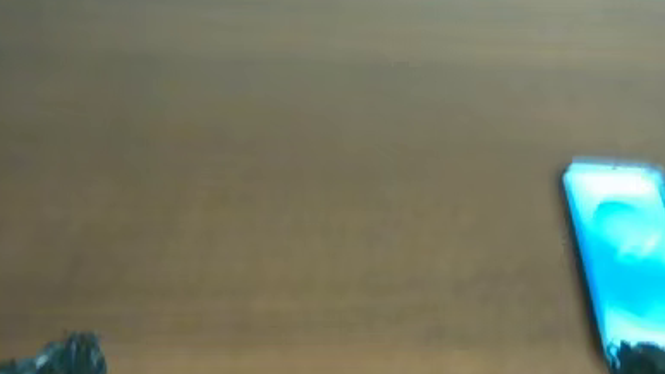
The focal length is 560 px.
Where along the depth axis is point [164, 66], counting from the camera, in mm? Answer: 486 mm
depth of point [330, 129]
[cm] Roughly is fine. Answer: 44 cm
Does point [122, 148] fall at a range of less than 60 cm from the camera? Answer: yes
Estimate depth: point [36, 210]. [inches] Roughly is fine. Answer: 15 in
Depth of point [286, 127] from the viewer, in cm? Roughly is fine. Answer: 44 cm
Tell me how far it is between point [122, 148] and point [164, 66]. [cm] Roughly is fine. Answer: 10 cm
